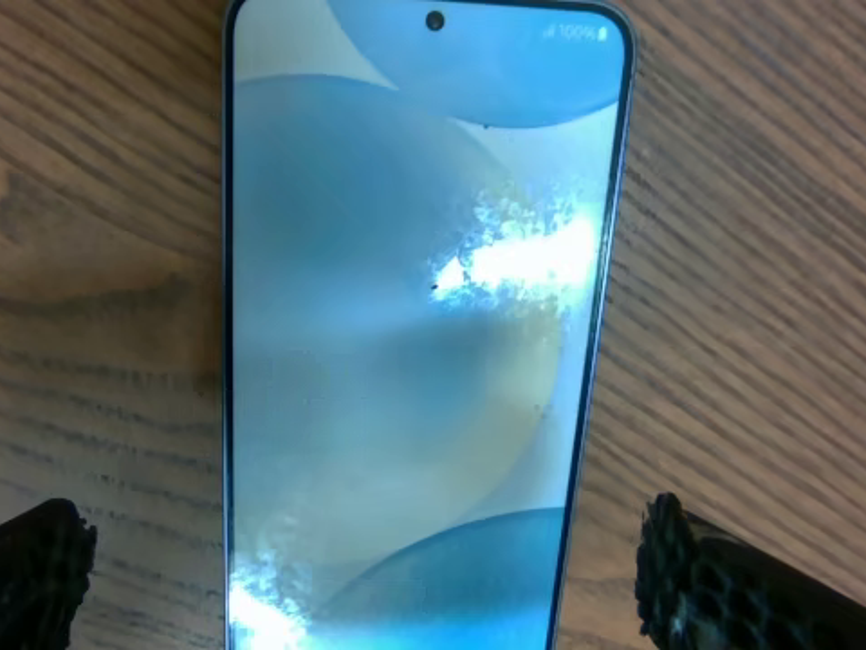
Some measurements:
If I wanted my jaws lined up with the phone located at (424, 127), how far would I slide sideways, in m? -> right 0.011 metres
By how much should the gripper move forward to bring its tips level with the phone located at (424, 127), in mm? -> about 46 millimetres
